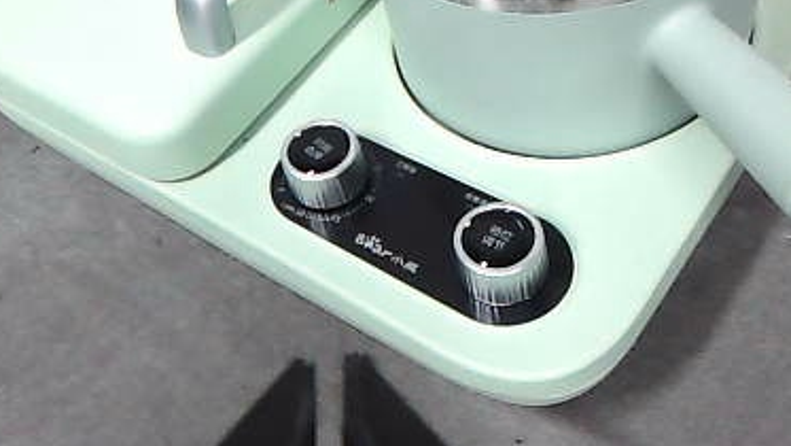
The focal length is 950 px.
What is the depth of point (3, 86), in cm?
46.2
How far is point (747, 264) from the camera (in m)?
0.40
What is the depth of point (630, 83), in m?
0.35
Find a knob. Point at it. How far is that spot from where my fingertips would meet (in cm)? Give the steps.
Where the fingertips would meet: pixel (332, 390), depth ~ 12.3 cm
Knob: pixel (499, 238), depth ~ 34.7 cm
Ahead = object depth - fingertip depth = 34.7 - 12.3 = 22.4 cm
Right of the fingertips ~ 6.3 cm
Down from the fingertips ~ -0.1 cm
Straight-line distance = sqrt(ahead**2 + right**2 + down**2) = sqrt(22.4**2 + 6.3**2 + (-0.1)**2) = 23.3 cm
